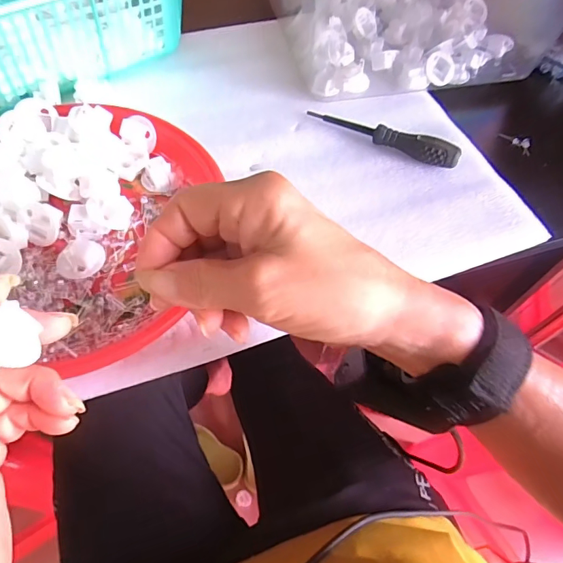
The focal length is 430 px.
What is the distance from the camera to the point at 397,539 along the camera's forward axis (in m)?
0.328

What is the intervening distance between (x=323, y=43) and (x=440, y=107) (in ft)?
0.452

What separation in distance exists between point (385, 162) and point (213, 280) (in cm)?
26.7

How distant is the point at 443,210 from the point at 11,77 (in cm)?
38.5

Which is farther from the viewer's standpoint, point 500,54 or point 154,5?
point 500,54

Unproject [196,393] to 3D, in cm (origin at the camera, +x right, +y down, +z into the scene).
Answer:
(-12.8, 16.9, 64.5)

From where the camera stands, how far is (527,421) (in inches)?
7.59

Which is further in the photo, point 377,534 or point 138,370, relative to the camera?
point 377,534

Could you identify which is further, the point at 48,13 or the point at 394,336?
the point at 48,13

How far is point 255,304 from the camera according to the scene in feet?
0.580

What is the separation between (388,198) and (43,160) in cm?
27.7

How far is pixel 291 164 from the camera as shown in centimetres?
38.8

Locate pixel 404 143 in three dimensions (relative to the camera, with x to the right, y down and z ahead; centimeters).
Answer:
(11.3, -12.7, 39.4)

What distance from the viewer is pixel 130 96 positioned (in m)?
0.405

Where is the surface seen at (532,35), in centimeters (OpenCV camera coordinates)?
(28.0, -27.5, 47.8)

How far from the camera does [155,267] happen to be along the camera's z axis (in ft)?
0.664

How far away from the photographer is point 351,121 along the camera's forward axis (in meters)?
0.416

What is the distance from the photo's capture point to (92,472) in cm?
39.6

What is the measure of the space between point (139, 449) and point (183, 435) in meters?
0.050

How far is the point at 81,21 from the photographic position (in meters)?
0.365

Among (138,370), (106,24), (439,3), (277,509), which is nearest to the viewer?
(138,370)

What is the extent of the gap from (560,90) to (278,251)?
527 mm

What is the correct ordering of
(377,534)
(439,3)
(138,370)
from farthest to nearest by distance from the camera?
(439,3) > (377,534) > (138,370)
